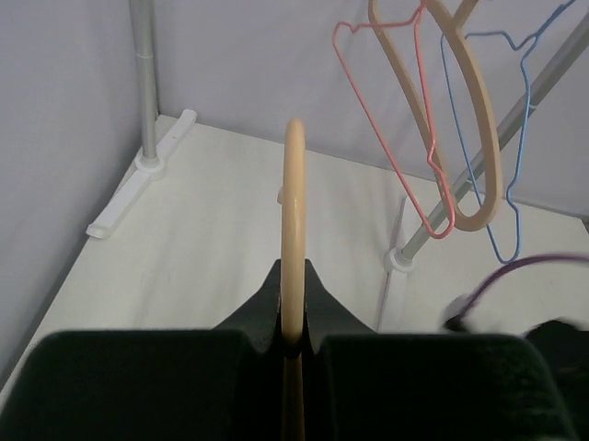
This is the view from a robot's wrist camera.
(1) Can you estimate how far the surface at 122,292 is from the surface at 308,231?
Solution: 34.6 centimetres
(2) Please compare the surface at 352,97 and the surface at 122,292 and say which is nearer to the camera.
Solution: the surface at 122,292
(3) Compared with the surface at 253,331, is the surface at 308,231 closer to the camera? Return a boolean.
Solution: false
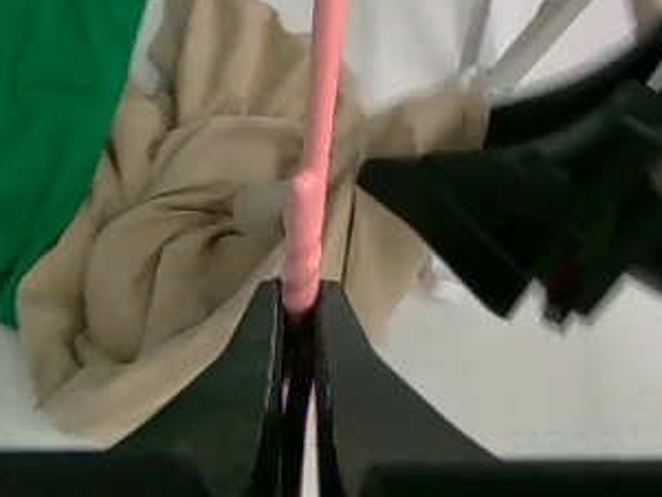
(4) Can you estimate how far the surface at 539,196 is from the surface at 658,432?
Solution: 44.3 centimetres
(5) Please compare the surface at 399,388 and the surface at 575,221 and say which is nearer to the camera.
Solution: the surface at 399,388
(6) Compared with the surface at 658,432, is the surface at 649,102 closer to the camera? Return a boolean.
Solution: true
